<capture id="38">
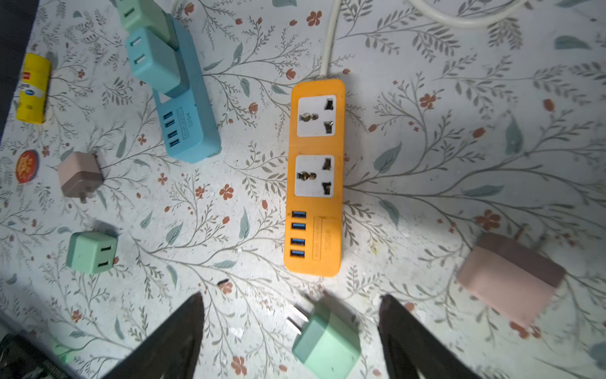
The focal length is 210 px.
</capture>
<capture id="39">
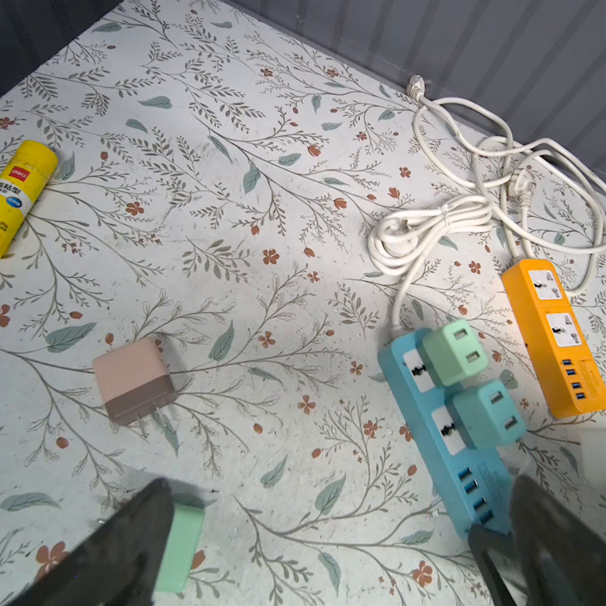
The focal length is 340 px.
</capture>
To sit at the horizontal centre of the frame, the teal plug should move left.
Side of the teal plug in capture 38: left.
